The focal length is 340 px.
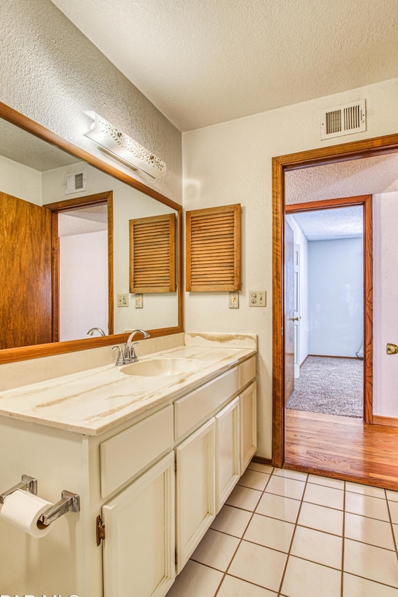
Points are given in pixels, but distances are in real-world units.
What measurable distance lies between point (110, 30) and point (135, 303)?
4.45ft

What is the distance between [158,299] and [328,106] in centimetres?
163

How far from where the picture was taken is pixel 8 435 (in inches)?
39.4

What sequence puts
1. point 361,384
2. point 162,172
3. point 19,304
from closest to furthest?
point 19,304, point 162,172, point 361,384

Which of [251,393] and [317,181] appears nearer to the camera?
[251,393]

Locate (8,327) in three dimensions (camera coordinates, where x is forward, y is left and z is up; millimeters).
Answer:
(1222, 702, -107)

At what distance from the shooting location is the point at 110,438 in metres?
0.92

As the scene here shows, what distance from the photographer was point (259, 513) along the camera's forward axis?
5.79 feet

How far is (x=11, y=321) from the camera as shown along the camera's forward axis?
4.06 feet

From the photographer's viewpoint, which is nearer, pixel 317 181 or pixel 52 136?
pixel 52 136

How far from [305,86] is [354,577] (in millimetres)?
2474

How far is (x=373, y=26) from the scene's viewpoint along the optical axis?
1.57 m

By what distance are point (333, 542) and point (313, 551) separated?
13cm

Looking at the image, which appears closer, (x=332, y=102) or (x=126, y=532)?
(x=126, y=532)

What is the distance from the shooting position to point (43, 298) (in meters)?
1.38

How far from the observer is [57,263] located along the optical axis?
1446 millimetres

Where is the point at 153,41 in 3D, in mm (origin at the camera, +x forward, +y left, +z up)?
(1646, 224, 1267)

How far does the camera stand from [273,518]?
1728mm

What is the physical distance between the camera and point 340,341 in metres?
6.29

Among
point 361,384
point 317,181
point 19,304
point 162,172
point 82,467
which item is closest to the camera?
point 82,467

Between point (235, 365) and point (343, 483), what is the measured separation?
1028 millimetres

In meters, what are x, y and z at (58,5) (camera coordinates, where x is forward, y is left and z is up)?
(1.42, 0.60, 1.26)

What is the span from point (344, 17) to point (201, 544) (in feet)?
8.13
